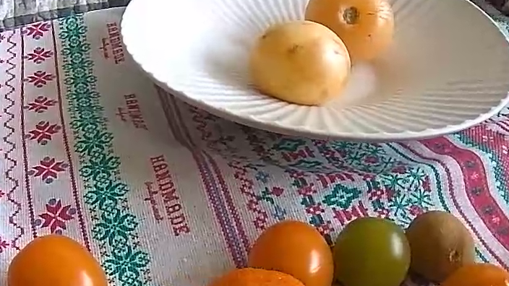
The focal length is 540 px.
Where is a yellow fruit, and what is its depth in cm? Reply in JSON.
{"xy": [300, 61], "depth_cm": 24.8}
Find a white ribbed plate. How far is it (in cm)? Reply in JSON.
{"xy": [198, 33], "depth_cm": 29.0}
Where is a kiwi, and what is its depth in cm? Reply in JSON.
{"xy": [441, 244], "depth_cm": 19.8}
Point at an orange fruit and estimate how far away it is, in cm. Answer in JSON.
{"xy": [351, 17], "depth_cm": 28.2}
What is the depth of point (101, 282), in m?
0.181
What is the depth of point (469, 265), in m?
0.181
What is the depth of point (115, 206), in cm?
22.1
